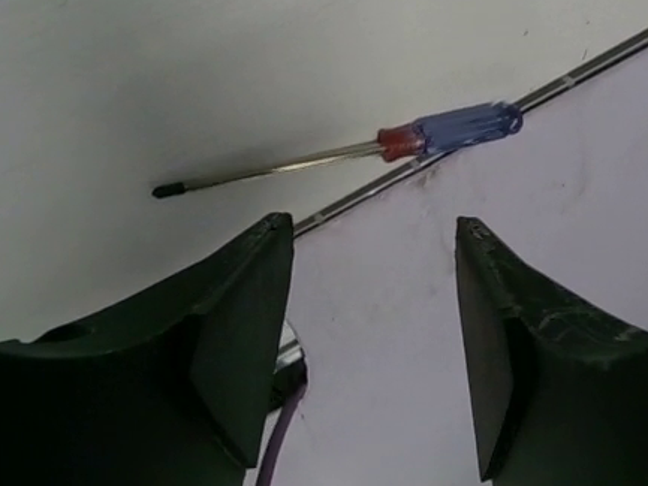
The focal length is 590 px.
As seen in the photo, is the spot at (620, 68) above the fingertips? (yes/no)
Yes

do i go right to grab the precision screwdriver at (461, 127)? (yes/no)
Yes

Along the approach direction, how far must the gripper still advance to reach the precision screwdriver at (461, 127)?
0.106 meters

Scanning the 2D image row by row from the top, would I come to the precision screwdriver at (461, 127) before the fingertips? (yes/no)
Yes

